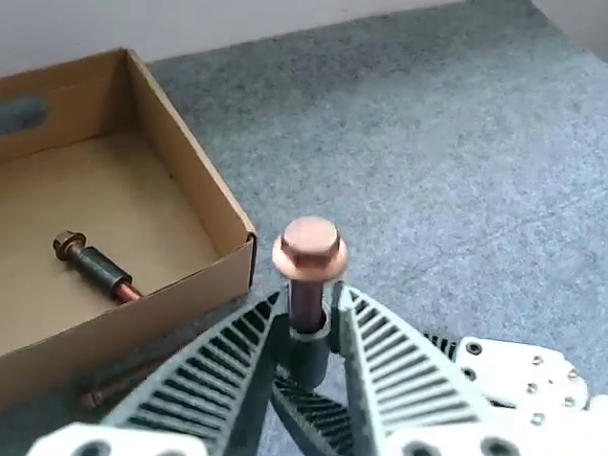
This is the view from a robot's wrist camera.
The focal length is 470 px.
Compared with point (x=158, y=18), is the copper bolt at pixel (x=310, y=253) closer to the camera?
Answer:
yes
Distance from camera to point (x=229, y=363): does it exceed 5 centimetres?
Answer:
yes
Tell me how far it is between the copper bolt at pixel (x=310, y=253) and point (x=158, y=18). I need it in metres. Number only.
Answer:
0.373
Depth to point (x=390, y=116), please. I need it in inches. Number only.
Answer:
16.7
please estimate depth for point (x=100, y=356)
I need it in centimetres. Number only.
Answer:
25.6
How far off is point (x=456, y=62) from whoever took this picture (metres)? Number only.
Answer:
0.484
